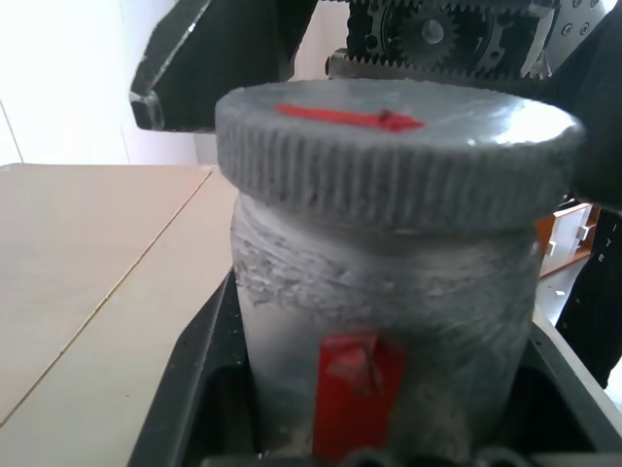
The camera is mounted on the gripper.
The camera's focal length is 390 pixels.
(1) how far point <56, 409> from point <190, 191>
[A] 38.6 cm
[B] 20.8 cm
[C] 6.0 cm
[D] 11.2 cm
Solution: [A]
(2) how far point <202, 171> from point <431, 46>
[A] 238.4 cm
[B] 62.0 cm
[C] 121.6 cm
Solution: [B]
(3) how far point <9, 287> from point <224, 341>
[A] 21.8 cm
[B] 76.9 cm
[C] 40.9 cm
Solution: [C]
